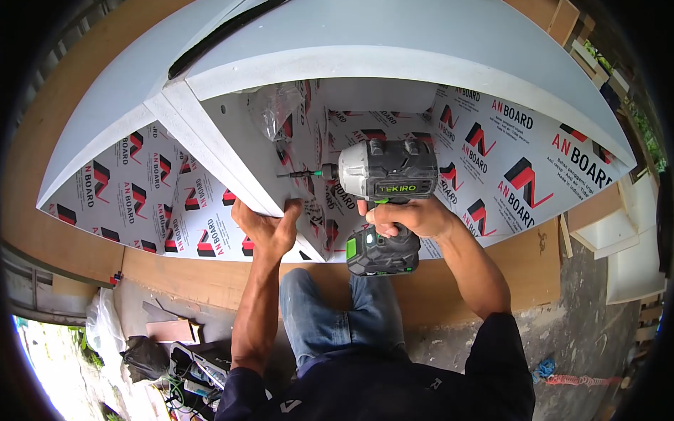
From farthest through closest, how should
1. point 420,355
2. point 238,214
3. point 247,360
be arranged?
point 420,355, point 247,360, point 238,214

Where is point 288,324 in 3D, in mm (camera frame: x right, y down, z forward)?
(-143, 335, 575)

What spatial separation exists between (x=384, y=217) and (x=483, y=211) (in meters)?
0.498

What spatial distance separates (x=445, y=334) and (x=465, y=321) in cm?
10.7

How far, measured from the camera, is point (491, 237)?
51.5 cm

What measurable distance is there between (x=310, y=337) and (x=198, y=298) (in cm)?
60.2

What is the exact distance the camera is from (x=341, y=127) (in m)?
0.942

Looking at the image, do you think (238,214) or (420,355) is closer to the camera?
(238,214)

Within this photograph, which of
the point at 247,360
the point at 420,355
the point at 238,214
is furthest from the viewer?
the point at 420,355

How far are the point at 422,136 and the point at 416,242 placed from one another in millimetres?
725

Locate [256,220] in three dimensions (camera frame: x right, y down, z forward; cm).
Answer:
(-10.0, 1.2, 26.3)

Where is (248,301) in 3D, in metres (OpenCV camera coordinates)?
(-0.145, 0.147, 0.318)

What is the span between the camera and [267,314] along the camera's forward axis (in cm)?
32.7

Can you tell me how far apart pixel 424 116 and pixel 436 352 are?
1066mm

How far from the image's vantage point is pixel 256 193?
0.213 meters

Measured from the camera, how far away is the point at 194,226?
825mm

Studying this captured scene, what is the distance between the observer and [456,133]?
0.698 meters

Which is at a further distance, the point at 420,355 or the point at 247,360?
the point at 420,355

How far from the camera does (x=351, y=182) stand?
0.714 ft

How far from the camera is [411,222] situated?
0.240m

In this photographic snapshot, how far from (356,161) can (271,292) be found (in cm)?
24.8

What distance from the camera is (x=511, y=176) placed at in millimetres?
416
